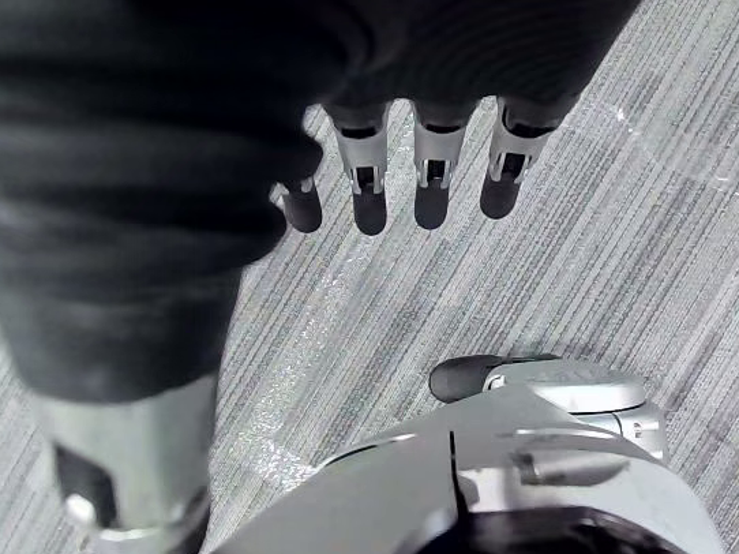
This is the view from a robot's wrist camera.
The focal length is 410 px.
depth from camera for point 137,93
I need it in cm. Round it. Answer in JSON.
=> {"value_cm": 5}
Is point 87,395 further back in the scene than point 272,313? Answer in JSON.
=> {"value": false}
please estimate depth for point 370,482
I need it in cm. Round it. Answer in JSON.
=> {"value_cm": 13}
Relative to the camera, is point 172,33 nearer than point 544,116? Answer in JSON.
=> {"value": true}
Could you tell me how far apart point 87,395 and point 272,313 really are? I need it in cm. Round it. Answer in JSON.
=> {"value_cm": 58}
